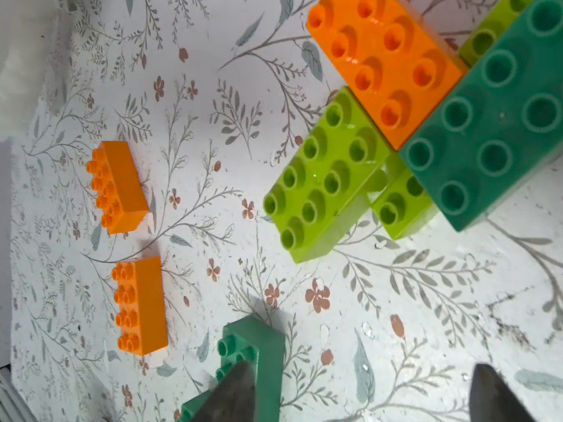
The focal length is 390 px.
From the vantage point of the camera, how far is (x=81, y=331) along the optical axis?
463mm

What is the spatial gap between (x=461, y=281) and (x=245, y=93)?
16.1 cm

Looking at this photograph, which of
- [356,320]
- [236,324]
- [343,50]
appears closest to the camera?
[343,50]

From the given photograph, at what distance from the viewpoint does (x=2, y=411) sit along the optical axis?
72.8 centimetres

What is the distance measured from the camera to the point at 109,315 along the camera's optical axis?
1.343ft

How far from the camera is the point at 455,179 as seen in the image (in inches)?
4.18

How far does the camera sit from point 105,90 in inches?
15.11

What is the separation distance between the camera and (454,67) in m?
0.11

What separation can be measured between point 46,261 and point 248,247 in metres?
0.38

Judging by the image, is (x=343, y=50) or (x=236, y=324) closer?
(x=343, y=50)

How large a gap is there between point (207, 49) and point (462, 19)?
17.6 cm

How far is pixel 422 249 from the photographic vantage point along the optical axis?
162mm

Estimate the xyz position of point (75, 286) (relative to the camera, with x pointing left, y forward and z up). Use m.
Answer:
(0.206, 0.469, -0.070)

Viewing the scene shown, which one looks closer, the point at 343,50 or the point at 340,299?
the point at 343,50

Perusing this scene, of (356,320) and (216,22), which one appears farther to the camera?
(216,22)

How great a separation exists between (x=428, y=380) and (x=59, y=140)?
0.45m

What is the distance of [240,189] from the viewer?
0.823 feet

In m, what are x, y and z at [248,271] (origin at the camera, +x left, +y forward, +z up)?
(0.017, 0.253, -0.033)

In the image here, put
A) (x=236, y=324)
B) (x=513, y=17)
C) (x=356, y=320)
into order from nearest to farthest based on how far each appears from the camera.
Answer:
1. (x=513, y=17)
2. (x=356, y=320)
3. (x=236, y=324)

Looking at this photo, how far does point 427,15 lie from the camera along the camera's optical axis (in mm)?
148

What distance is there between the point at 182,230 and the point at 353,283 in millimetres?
155

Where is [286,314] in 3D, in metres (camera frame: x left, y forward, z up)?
(-0.006, 0.230, -0.054)

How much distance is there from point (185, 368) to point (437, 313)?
215 mm
